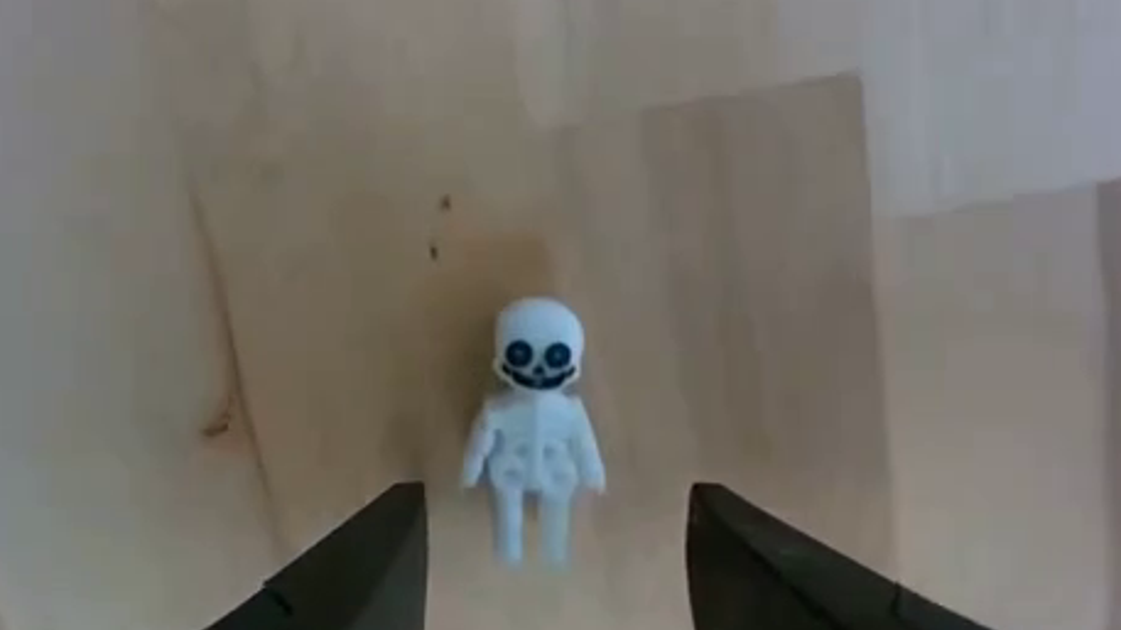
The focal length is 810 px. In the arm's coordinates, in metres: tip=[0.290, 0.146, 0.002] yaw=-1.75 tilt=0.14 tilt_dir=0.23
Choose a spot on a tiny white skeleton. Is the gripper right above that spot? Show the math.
Tiny white skeleton: at (535, 425)
Where the gripper would land: (577, 532)
Offset right in the picture ~ -0.005 m
Offset up in the picture ~ 0.016 m
Picture right, in the arm's axes = (cos(yaw), sin(yaw)) = (cos(-1.75), sin(-1.75)) = (-0.178, -0.984)
Picture up, in the arm's axes = (-sin(yaw), cos(yaw)) = (0.984, -0.178)
Move = offset right * picture right + offset up * picture up = -0.005 * (-0.178, -0.984) + 0.016 * (0.984, -0.178) = (0.017, 0.002) m
Goal = tip + move = (0.290, 0.146) + (0.017, 0.002) = (0.307, 0.148) m
Distance to move = sqrt(0.017**2 + 0.002**2) = 0.017 m
Lined up (within 0.02 m)? 0.017 < 0.02, so yes
